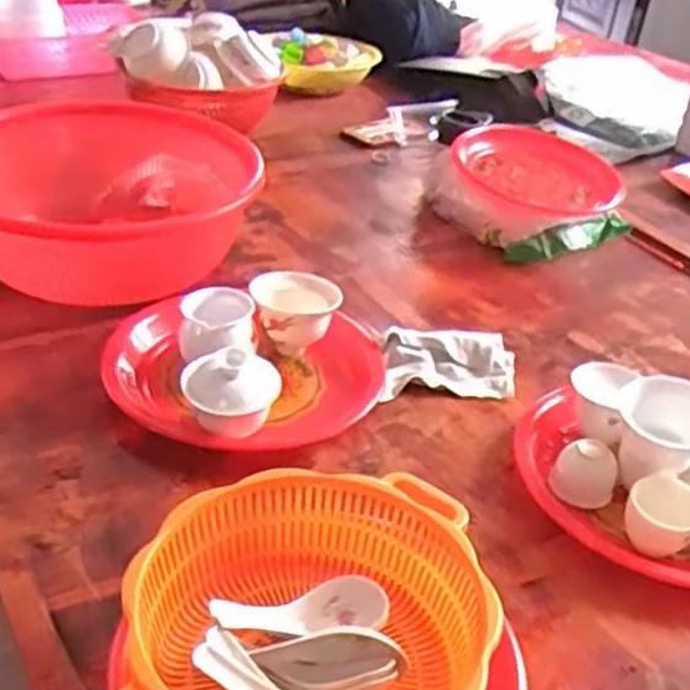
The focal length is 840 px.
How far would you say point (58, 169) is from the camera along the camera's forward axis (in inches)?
46.42

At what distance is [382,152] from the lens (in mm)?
1391

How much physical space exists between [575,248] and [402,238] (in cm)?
22.9

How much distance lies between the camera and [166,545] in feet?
1.71

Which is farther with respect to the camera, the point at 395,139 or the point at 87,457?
the point at 395,139

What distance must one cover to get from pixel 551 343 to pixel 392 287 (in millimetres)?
204

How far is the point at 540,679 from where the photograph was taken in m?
0.55

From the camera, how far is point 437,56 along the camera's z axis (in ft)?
5.69

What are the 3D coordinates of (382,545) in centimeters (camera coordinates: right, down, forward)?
(2.7, 14.5, 59.3)

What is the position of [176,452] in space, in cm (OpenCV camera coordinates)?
(-14.3, 9.2, 70.6)

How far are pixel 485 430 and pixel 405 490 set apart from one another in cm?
22.1

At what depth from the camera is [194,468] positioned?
69.4cm

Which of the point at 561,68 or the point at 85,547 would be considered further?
the point at 561,68

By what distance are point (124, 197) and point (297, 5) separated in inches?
32.98

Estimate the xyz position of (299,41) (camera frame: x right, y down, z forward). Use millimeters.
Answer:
(-85, -560, 1616)

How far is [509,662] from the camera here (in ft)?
1.63

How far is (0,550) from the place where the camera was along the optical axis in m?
0.61

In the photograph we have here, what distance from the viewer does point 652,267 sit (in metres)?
1.12

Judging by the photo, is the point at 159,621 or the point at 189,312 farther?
the point at 189,312

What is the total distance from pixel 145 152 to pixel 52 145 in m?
0.12

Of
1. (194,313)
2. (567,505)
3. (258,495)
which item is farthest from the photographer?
(194,313)

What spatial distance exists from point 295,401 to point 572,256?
1.633 ft

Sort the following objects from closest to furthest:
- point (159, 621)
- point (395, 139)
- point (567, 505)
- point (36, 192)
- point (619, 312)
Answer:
point (159, 621)
point (567, 505)
point (619, 312)
point (36, 192)
point (395, 139)
